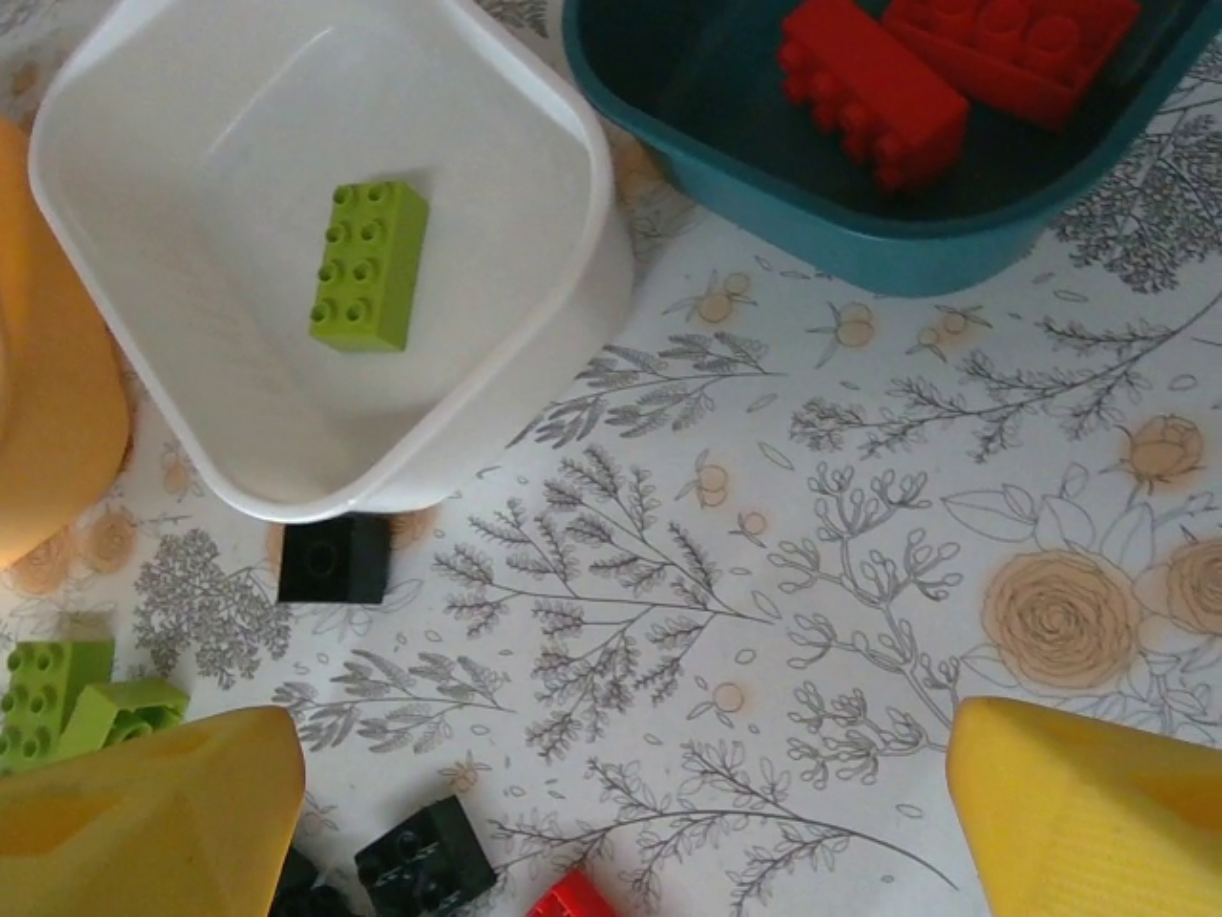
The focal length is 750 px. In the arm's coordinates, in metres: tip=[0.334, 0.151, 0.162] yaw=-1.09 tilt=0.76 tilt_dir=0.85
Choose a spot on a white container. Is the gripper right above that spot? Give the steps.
White container: pixel (201, 128)
Going straight down, the gripper lands at: (780, 690)
Error right in the picture ≈ -0.239 m
Error up in the picture ≈ 0.245 m
Picture right, in the arm's axes = (cos(yaw), sin(yaw)) = (cos(-1.09), sin(-1.09)) = (0.462, -0.887)
Picture up, in the arm's axes = (-sin(yaw), cos(yaw)) = (0.887, 0.462)
Move = error right * picture right + error up * picture up = -0.239 * (0.462, -0.887) + 0.245 * (0.887, 0.462) = (0.107, 0.325) m
New position = tip + move = (0.334, 0.151) + (0.107, 0.325) = (0.441, 0.476) m
Distance to move = sqrt(0.107^2 + 0.325^2) = 0.342 m
Lined up (within 0.02 m)? 0.342 >= 0.02, so no
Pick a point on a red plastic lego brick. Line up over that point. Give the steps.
Red plastic lego brick: pixel (1024, 58)
Going straight down, the gripper lands at: (780, 690)
Error right in the picture ≈ 0.089 m
Error up in the picture ≈ 0.179 m
Picture right, in the arm's axes = (cos(yaw), sin(yaw)) = (cos(-1.09), sin(-1.09)) = (0.462, -0.887)
Picture up, in the arm's axes = (-sin(yaw), cos(yaw)) = (0.887, 0.462)
Move = error right * picture right + error up * picture up = 0.089 * (0.462, -0.887) + 0.179 * (0.887, 0.462) = (0.200, 0.004) m
New position = tip + move = (0.334, 0.151) + (0.200, 0.004) = (0.534, 0.155) m
Distance to move = sqrt(0.200^2 + 0.004^2) = 0.200 m
Lined up to begin with (within 0.02 m)? 0.200 >= 0.02, so no
